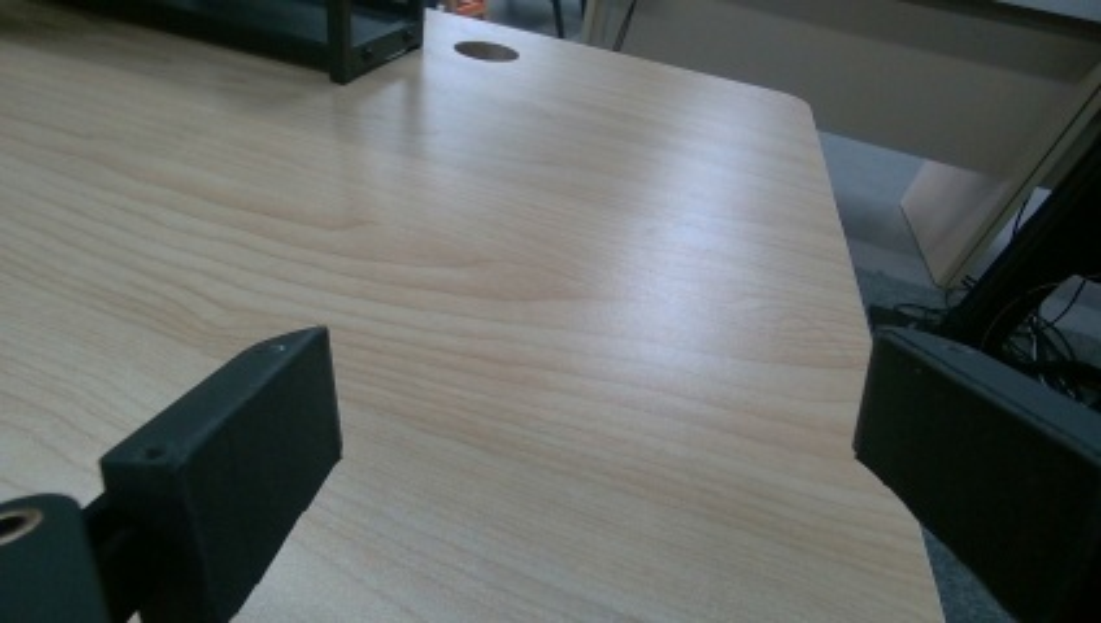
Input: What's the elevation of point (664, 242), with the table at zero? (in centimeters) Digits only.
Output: 0.0
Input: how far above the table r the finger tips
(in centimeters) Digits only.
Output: 5.2
